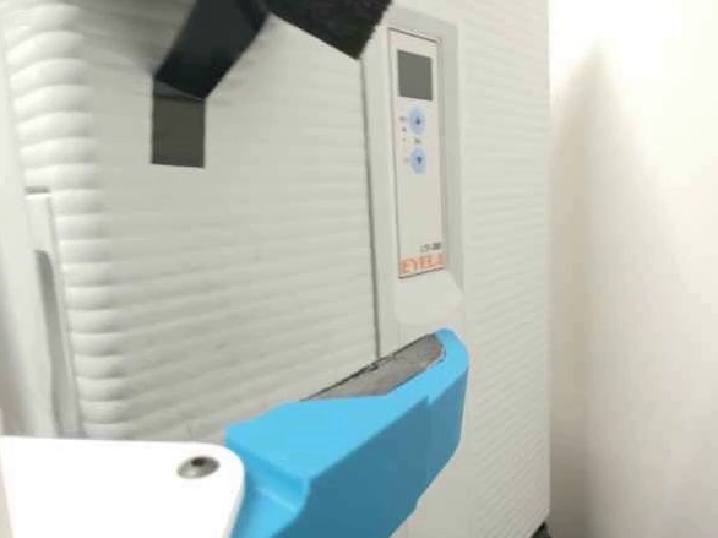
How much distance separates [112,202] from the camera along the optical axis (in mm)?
171

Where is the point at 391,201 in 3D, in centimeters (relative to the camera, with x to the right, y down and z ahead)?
(1.6, -3.3, 26.0)

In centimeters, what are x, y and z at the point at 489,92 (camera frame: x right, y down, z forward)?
(7.7, -10.4, 31.6)

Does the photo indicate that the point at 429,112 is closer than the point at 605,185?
Yes

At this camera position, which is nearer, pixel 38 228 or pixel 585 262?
pixel 38 228

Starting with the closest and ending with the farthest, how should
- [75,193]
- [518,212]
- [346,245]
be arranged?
[75,193] → [346,245] → [518,212]

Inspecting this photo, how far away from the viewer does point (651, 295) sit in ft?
1.310

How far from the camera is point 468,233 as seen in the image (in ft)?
1.015

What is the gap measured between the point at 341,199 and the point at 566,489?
0.388 m

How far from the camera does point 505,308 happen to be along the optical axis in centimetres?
34.6

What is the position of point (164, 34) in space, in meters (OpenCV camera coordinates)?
(-0.063, -0.077, 0.178)

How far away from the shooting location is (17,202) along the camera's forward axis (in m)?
0.193

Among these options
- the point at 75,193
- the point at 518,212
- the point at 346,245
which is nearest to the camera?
the point at 75,193

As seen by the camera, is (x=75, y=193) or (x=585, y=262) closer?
(x=75, y=193)

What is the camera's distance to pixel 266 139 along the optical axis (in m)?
0.208

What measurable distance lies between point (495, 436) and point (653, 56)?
0.944 feet

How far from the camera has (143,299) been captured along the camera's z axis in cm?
17.9

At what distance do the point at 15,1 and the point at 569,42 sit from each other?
0.388m

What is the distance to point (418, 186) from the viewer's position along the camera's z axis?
0.900 ft

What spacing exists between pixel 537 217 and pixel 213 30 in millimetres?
268

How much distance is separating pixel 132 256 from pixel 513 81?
25.8 centimetres

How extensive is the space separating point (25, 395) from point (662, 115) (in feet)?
1.364

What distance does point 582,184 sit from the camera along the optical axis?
0.431 meters
